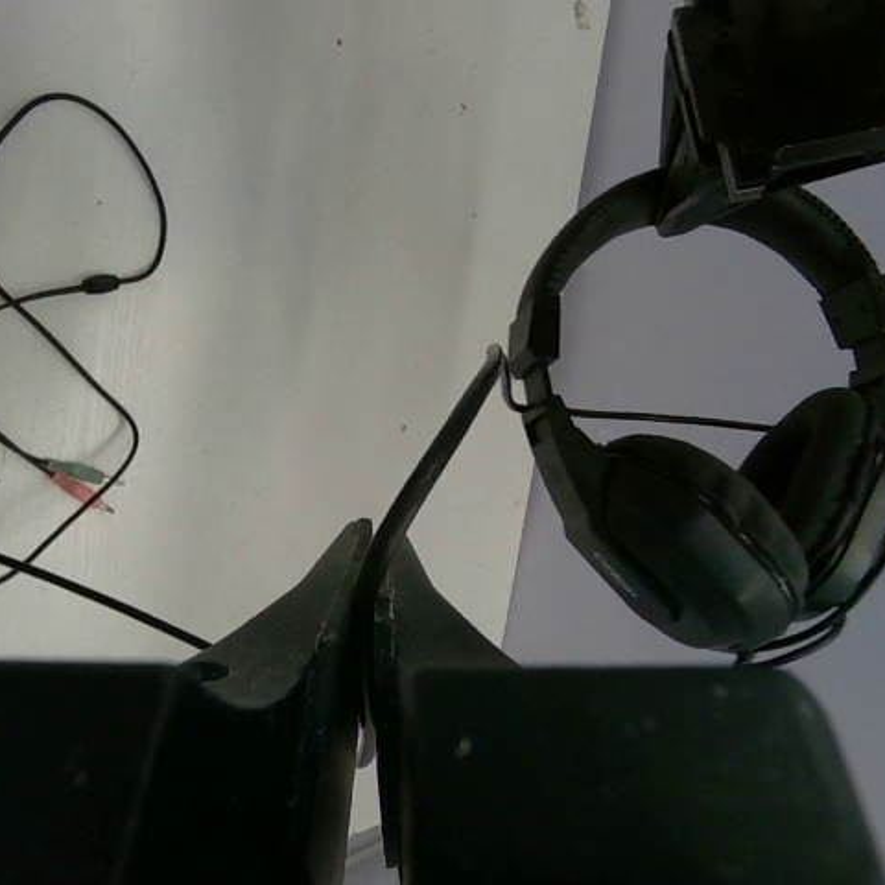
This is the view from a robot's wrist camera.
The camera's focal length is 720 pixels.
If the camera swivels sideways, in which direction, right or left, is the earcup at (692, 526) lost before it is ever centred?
left
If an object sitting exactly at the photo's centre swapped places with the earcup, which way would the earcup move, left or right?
left
